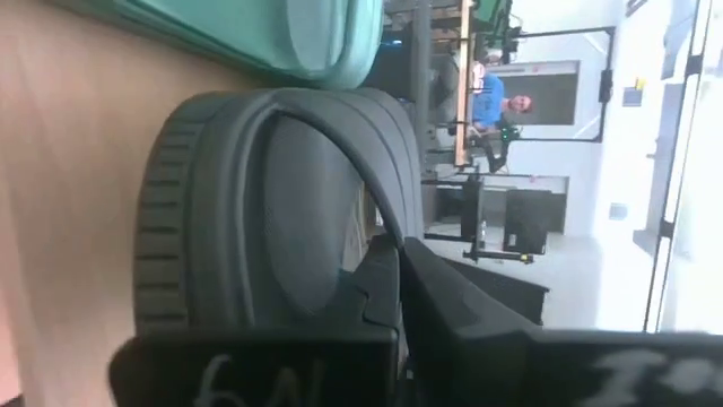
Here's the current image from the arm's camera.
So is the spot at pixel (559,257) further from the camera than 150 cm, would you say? Yes
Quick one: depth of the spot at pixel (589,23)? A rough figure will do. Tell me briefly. Roughly 314 cm from the viewpoint.
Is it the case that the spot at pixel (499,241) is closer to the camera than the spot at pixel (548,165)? Yes
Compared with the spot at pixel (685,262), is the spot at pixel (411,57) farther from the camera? No
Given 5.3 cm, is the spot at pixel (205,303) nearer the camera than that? No
